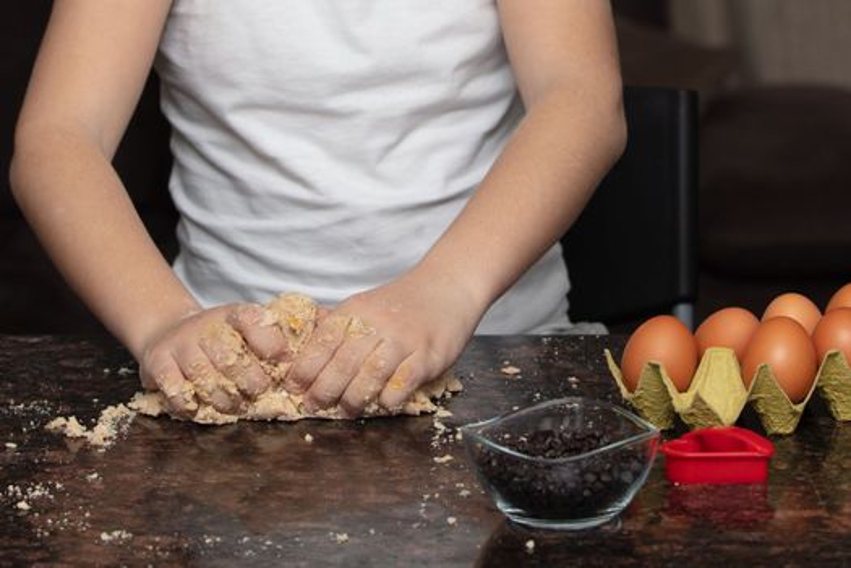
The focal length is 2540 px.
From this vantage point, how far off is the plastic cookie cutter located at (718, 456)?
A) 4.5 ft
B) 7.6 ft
A) 4.5 ft
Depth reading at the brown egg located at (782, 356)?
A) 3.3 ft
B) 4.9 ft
B) 4.9 ft
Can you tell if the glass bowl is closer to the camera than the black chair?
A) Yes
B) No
A) Yes
